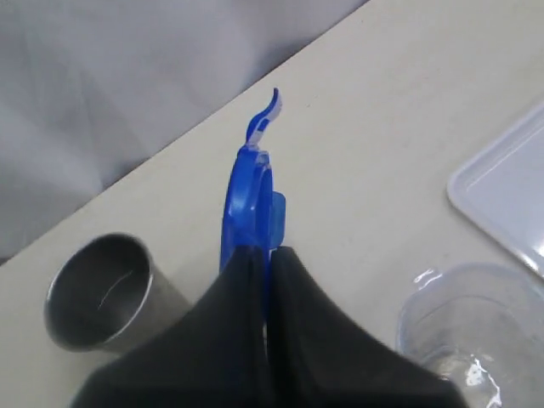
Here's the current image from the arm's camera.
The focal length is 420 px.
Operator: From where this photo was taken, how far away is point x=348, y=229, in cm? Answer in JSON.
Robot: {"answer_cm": 42.7}
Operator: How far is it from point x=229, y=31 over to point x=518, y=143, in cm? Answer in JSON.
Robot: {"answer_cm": 34.6}
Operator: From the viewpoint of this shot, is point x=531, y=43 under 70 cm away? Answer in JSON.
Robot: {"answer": true}
